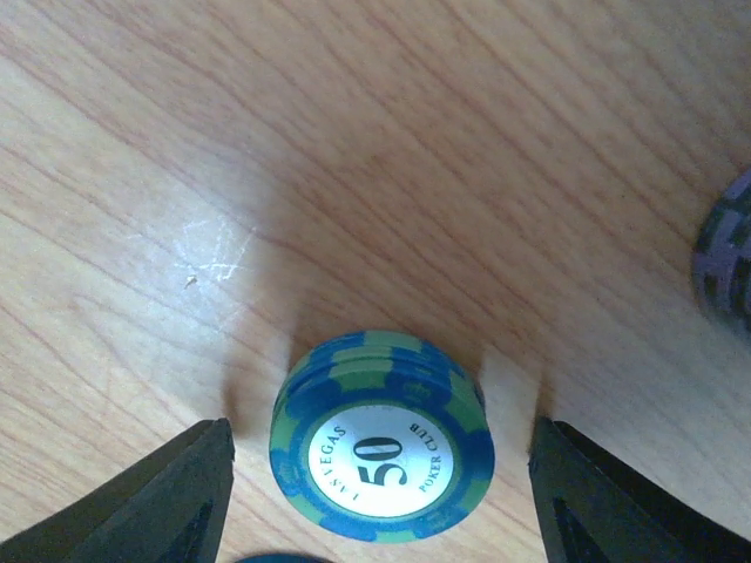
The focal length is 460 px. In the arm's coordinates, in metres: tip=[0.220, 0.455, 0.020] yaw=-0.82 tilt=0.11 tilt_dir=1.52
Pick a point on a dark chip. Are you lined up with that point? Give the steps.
Dark chip: pixel (730, 258)
Going straight down, the gripper lands at: (381, 443)
Offset right in the image ≈ 0.055 m
Offset up in the image ≈ 0.044 m
Image right, in the arm's axes = (cos(yaw), sin(yaw)) = (cos(-0.82), sin(-0.82)) = (0.682, -0.731)
Image up, in the arm's axes = (-sin(yaw), cos(yaw)) = (0.731, 0.682)
Move = offset right × image right + offset up × image up = 0.055 × (0.682, -0.731) + 0.044 × (0.731, 0.682) = (0.070, -0.010) m
New position = tip + move = (0.220, 0.455) + (0.070, -0.010) = (0.290, 0.445) m
Length of the move = √(0.070² + (-0.010)²) = 0.071 m
Lined up (within 0.02 m)? 0.071 ≥ 0.02, so no
